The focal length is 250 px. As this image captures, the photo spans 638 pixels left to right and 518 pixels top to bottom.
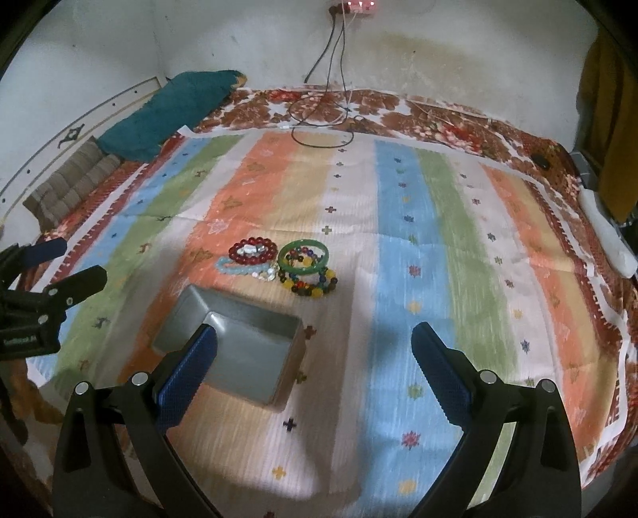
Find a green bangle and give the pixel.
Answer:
(304,256)

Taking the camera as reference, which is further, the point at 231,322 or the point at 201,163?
the point at 201,163

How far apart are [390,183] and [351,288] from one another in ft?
0.920

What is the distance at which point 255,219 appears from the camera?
0.415m

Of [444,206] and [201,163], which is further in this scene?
[201,163]

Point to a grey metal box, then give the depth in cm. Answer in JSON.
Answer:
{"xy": [239, 350], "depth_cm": 26.8}

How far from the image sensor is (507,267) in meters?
0.349

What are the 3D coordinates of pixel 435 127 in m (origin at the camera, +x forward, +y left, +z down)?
(0.691, -0.406, -0.462)

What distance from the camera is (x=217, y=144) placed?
62.4 centimetres

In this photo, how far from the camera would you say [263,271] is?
1.143 feet

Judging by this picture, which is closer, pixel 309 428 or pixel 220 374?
pixel 309 428

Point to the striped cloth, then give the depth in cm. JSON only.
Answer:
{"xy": [419, 239], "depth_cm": 38.2}

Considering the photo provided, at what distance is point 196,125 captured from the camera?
72.1cm

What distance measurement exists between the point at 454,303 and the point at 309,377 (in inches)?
8.78

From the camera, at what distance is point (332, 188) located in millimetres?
470

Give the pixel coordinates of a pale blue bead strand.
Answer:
(235, 268)

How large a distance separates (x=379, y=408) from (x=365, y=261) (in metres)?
0.202

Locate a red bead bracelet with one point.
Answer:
(252, 250)

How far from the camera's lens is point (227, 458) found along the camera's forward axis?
18.0 centimetres

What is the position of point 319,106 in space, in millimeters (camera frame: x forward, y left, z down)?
(757, -4, -556)

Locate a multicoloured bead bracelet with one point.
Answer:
[313,285]

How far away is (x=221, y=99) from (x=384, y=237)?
90.8cm

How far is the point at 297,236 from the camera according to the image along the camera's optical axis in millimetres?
388
